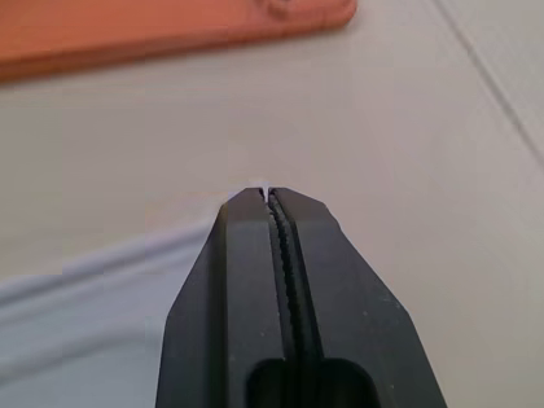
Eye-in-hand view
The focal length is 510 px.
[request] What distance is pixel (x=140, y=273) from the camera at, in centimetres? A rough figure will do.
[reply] 15 centimetres
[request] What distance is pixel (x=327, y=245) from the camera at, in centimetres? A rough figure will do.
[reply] 8 centimetres
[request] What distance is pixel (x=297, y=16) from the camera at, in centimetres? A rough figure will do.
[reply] 20 centimetres
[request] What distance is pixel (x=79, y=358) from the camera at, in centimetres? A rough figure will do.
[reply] 14 centimetres
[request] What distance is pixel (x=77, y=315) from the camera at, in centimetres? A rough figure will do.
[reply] 14 centimetres
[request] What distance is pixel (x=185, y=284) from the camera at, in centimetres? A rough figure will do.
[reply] 7 centimetres
